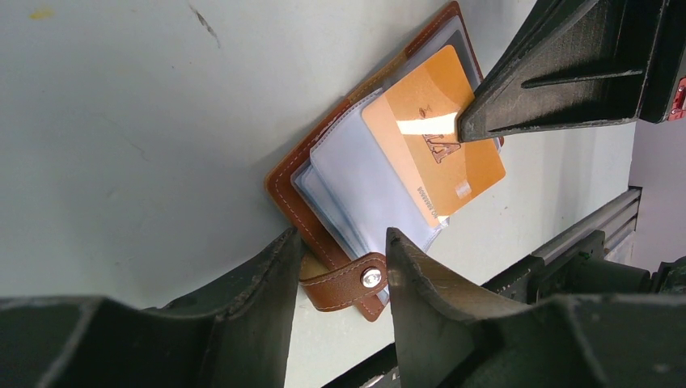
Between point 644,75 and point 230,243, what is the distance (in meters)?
0.195

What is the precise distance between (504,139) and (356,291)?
0.179 meters

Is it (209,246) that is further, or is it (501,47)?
(501,47)

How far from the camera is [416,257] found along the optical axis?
10.6 centimetres

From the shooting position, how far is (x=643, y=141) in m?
0.554

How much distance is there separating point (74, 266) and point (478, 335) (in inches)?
4.54

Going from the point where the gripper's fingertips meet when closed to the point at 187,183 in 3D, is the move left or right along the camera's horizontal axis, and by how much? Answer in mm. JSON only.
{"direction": "left", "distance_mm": 54}

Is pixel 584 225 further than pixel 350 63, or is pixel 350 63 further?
pixel 584 225

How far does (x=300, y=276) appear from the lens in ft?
0.492

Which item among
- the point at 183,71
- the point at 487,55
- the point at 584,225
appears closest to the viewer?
the point at 183,71

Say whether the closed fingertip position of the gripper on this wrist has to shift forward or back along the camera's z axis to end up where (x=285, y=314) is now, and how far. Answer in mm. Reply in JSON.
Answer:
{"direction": "back", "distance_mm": 39}

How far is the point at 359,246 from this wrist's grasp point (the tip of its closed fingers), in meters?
0.017

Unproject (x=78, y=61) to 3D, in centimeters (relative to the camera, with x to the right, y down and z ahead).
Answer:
(-7.6, -3.8, 9.8)

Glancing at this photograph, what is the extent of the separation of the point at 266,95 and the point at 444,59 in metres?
0.087

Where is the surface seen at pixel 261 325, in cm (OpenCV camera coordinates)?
(-1.9, 3.0, 8.0)

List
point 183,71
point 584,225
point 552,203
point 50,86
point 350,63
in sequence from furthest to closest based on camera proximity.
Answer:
point 584,225
point 552,203
point 350,63
point 183,71
point 50,86

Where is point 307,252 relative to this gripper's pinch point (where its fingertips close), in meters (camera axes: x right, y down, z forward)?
(-0.015, 0.007, 0.003)

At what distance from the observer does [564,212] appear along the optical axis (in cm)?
36.4

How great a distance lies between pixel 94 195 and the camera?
0.344ft

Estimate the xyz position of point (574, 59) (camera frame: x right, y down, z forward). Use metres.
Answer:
(0.109, -0.064, 0.163)

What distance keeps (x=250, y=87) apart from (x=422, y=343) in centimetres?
10.6

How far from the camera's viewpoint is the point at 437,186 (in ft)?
0.611

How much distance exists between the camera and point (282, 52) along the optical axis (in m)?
0.137

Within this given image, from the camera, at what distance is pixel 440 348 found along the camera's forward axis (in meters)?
0.061

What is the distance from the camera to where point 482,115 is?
0.564ft

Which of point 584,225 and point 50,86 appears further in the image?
point 584,225

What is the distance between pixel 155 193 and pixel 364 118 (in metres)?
0.090
